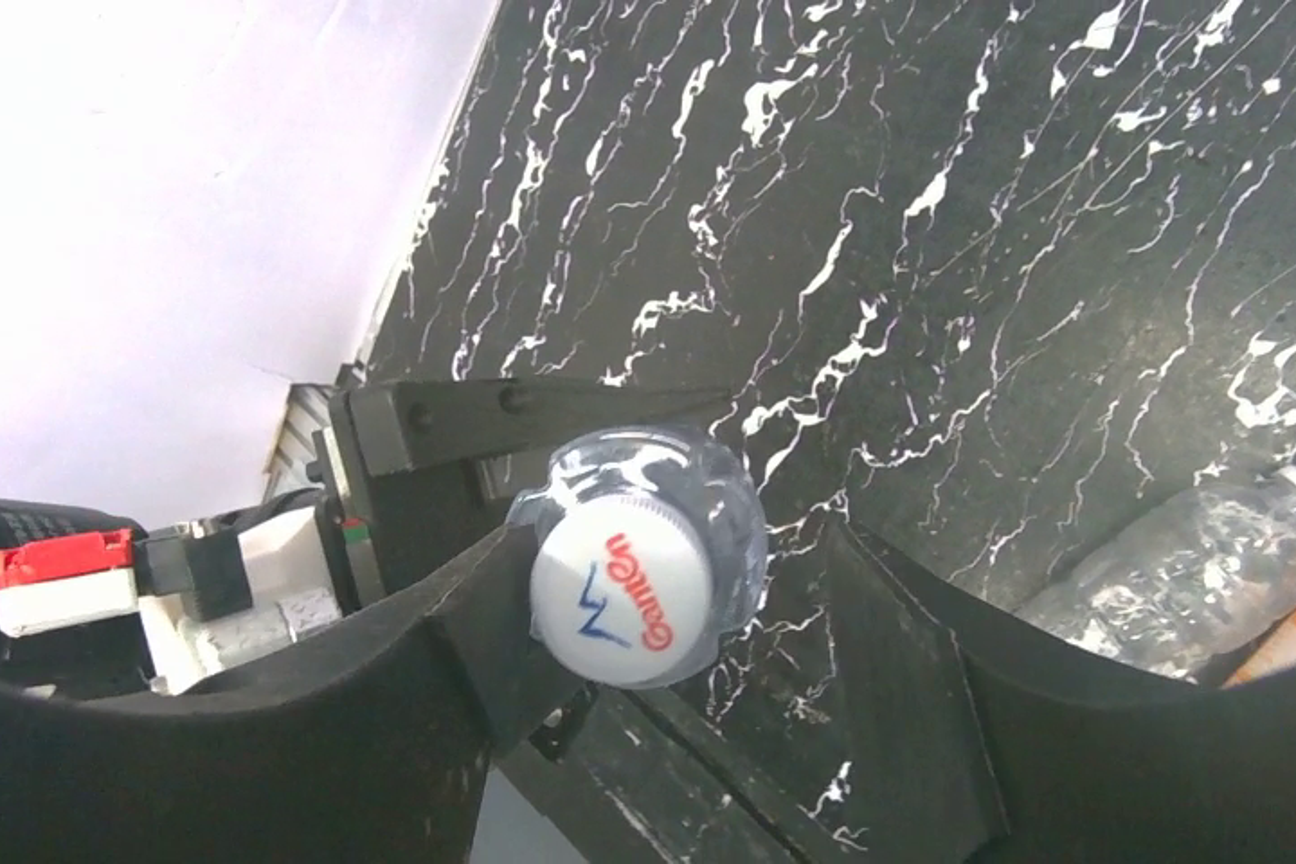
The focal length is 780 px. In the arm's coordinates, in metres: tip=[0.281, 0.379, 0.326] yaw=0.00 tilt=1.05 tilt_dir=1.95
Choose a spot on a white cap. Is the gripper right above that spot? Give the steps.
White cap: pixel (623, 566)
Where the gripper would land: (680, 539)
Error right in the image ~ 0.002 m
Error up in the image ~ -0.003 m
Image right, in the arm's axes = (cos(yaw), sin(yaw)) = (cos(0.00), sin(0.00)) = (1.000, 0.000)
Image up, in the arm's axes = (-sin(yaw), cos(yaw)) = (0.000, 1.000)
Move = error right * image right + error up * image up = 0.002 * (1.000, 0.000) + (-0.003) * (0.000, 1.000) = (0.002, -0.003) m
Target = tip + move = (0.281, 0.379) + (0.002, -0.003) = (0.283, 0.376) m
Length of the move = sqrt(0.002**2 + (-0.003)**2) = 0.004 m
Lined up (within 0.02 m)? 0.004 < 0.02, so yes
